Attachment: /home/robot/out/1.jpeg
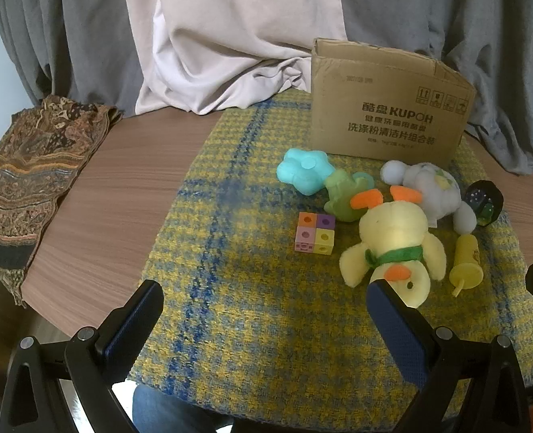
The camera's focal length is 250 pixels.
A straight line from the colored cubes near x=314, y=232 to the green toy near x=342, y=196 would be 2.0 inches long.
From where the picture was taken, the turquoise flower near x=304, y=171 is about 12.0 inches away.
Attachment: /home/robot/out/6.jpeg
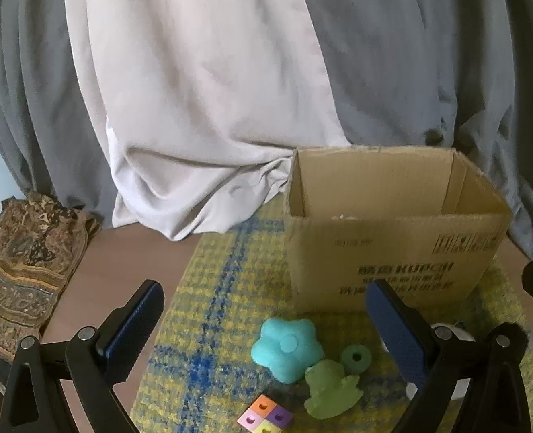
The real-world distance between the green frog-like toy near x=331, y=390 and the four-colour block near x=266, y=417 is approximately 2.7 inches.
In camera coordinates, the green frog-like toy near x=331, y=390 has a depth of 6.8 inches.
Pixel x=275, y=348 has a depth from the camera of 9.3 inches.
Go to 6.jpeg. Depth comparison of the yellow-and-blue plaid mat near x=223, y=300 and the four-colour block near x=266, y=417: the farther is the yellow-and-blue plaid mat.
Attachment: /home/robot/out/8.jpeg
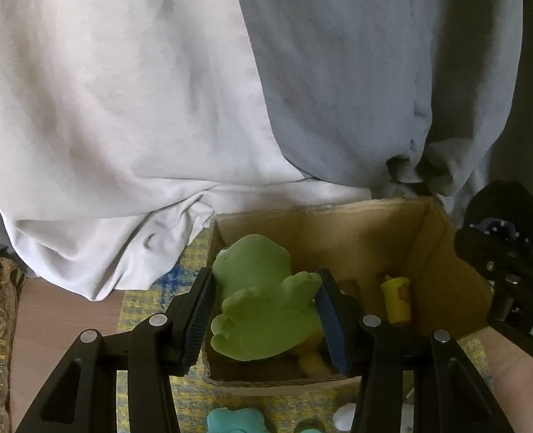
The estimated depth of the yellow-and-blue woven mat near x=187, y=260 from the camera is 14.7 inches.
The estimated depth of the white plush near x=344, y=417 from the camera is 7.2 inches.
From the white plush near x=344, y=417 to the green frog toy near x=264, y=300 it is 8.4 inches.
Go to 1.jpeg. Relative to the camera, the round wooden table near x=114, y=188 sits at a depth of 14.5 inches.
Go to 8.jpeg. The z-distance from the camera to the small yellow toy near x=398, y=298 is 10.3 inches.
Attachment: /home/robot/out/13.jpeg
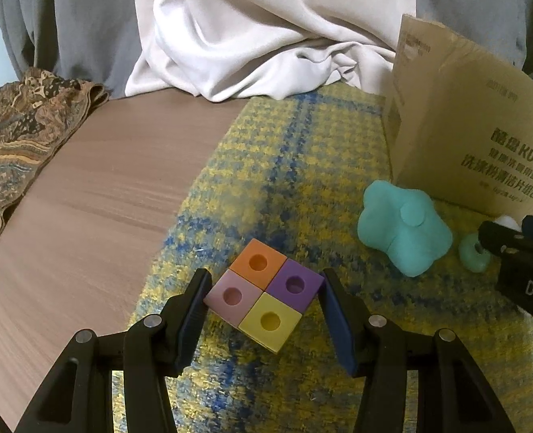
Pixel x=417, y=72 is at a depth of 6.1 inches.
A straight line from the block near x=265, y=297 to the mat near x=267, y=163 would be 6.1 inches long.
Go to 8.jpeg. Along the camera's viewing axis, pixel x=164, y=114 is 8.7 inches out.
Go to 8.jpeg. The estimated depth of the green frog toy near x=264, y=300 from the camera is 3.6 inches.
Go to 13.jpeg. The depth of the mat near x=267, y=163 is 9.1 inches.
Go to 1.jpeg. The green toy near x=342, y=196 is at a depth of 10.2 inches.
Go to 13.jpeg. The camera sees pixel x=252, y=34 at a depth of 11.1 inches.
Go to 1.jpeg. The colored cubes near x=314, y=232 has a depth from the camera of 9.9 inches.
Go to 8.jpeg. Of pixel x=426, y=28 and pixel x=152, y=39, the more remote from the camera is pixel x=426, y=28.
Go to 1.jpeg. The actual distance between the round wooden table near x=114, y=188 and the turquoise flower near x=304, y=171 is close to 12.4 inches.
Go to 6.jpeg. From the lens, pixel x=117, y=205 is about 20.5 inches away.
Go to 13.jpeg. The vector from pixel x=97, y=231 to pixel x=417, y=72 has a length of 12.4 inches.
